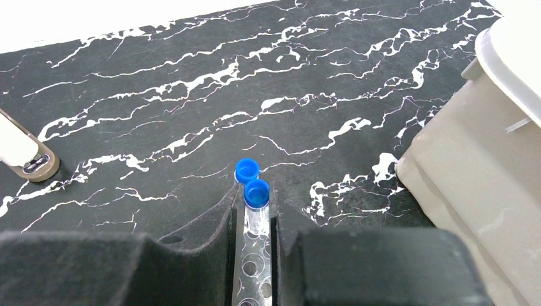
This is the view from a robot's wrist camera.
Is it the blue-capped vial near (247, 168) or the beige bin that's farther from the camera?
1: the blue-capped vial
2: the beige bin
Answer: 2: the beige bin
